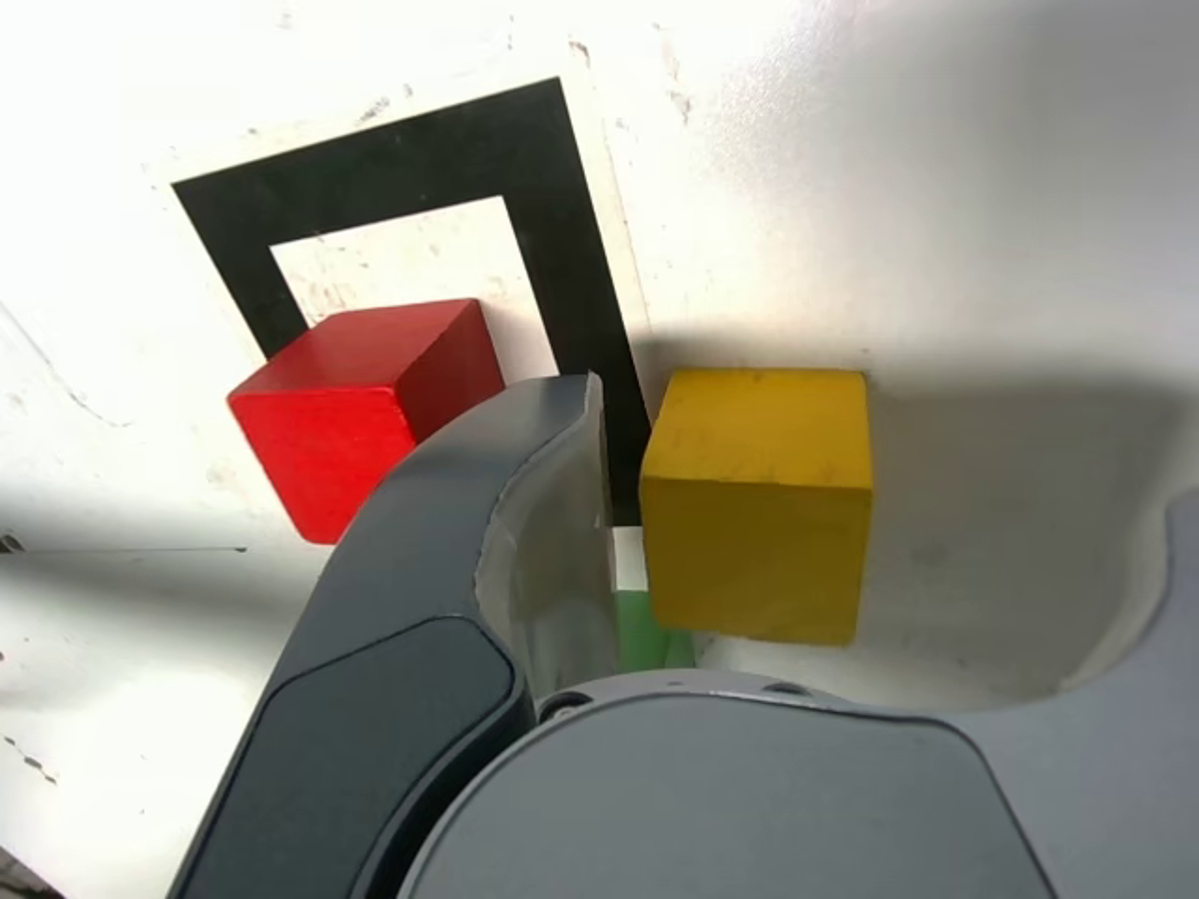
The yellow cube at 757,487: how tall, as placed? 45 mm
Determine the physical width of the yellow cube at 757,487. 38 mm
